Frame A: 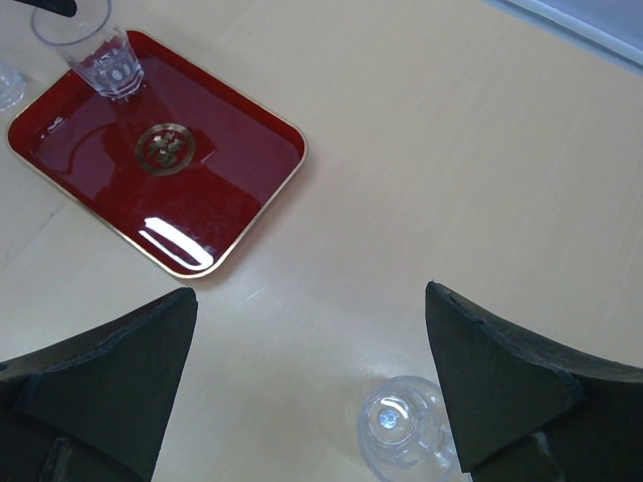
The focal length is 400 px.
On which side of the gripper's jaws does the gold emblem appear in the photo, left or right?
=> left
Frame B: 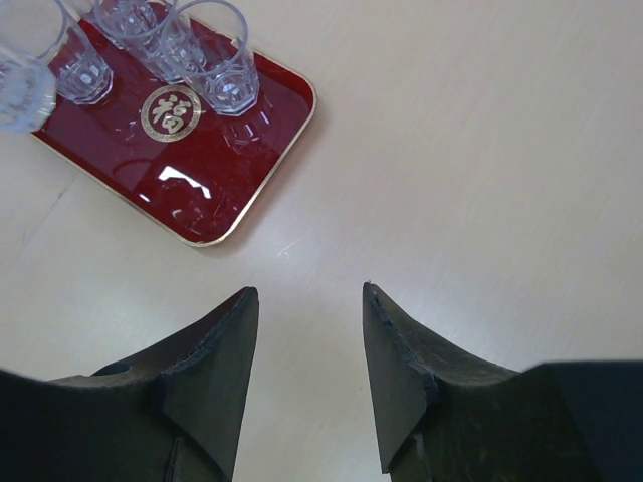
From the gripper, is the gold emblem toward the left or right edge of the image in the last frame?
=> left
